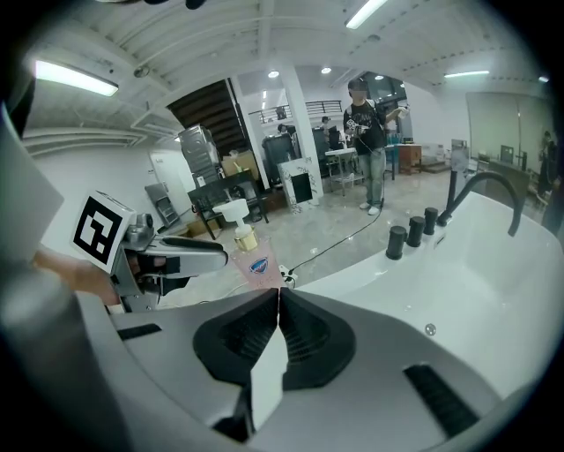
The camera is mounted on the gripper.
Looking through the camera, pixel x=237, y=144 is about 3.4 m away.
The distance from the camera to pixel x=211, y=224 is 2.4 m.
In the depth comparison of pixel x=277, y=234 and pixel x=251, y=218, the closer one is pixel x=277, y=234.
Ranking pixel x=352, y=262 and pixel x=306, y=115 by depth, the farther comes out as pixel x=306, y=115.
